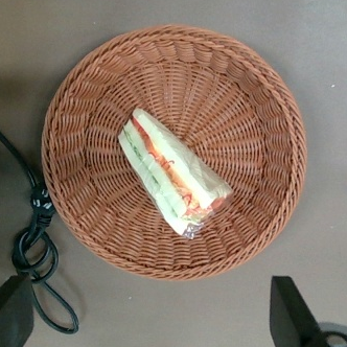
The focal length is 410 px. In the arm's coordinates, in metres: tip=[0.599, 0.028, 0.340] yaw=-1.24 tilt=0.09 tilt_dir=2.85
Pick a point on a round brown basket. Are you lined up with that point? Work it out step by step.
Round brown basket: at (259, 95)
Going straight down, the gripper lands at: (188, 131)
Error right in the image ≈ 0.081 m
Error up in the image ≈ 0.042 m
Image right, in the arm's axes = (cos(yaw), sin(yaw)) = (cos(-1.24), sin(-1.24)) = (0.325, -0.946)
Image up, in the arm's axes = (-sin(yaw), cos(yaw)) = (0.946, 0.325)
Move = error right · image right + error up · image up = 0.081 · (0.325, -0.946) + 0.042 · (0.946, 0.325) = (0.066, -0.063) m
New position = tip + move = (0.599, 0.028) + (0.066, -0.063) = (0.665, -0.035) m
Length of the move = √(0.066² + (-0.063)²) = 0.091 m
Lined up (within 0.02 m)? 0.091 ≥ 0.02, so no
